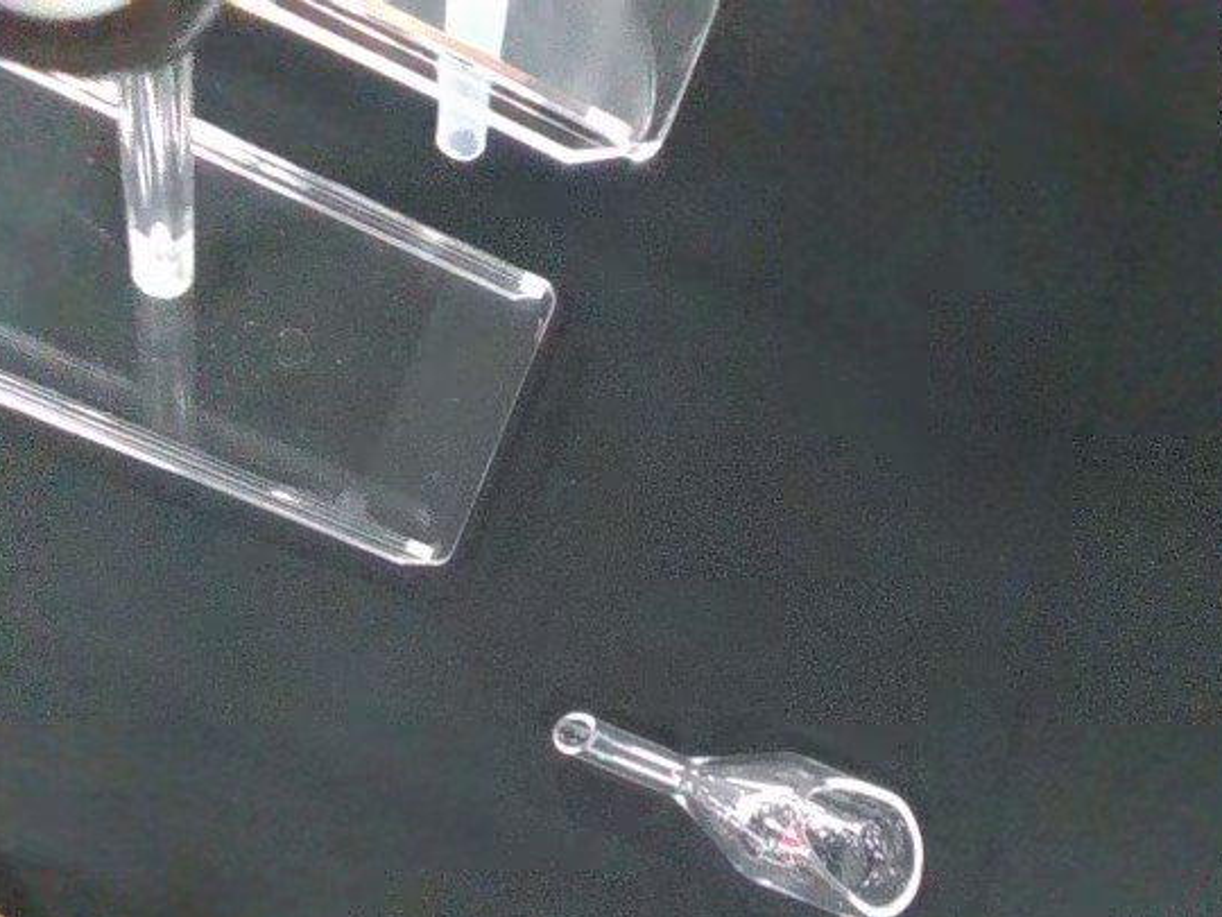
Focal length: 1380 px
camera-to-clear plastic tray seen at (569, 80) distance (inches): 8.3
